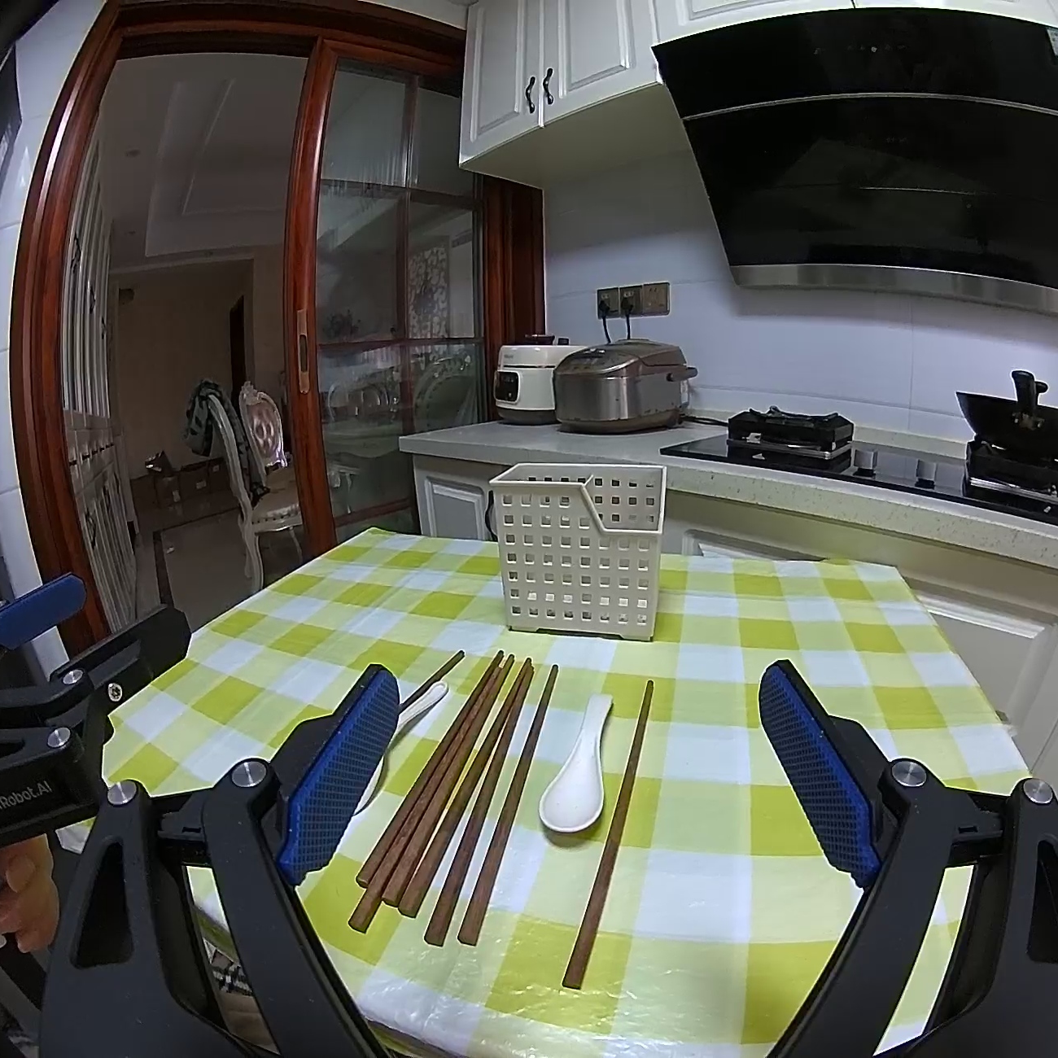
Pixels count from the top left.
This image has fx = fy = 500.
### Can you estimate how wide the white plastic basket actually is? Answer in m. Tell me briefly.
Around 0.143 metres, I'd say.

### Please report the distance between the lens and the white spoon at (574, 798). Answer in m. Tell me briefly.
That's 0.263 metres.

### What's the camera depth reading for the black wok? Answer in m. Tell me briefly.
The black wok sits about 0.589 metres away.

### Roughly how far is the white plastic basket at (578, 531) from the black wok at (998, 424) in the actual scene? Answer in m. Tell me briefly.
Somewhere around 0.721 metres.

